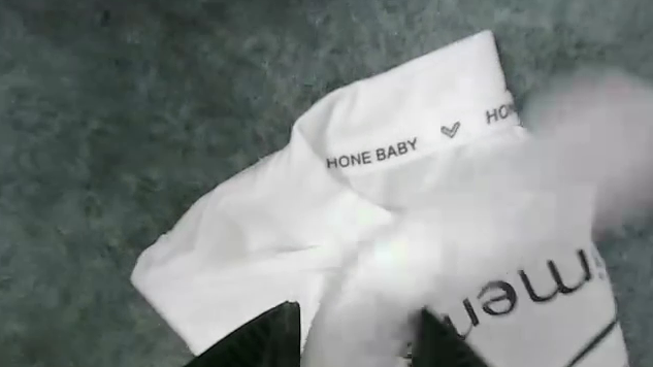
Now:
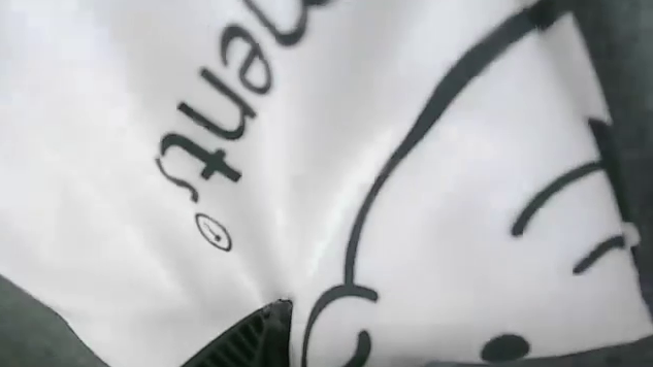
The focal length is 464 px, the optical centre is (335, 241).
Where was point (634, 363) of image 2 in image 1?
out of view
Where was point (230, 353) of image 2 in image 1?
on the gripper
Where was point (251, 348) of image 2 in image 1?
on the gripper
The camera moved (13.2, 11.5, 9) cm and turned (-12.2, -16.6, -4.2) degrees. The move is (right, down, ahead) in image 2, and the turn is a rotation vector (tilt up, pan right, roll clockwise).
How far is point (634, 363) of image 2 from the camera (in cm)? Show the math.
Match in image 1: out of view, so can't triangulate
Depth by eye ≈ 12.5 cm
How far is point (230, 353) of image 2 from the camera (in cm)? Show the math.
Match in image 1: it moves with the camera, so can't triangulate
Depth by eye ≈ 10.5 cm
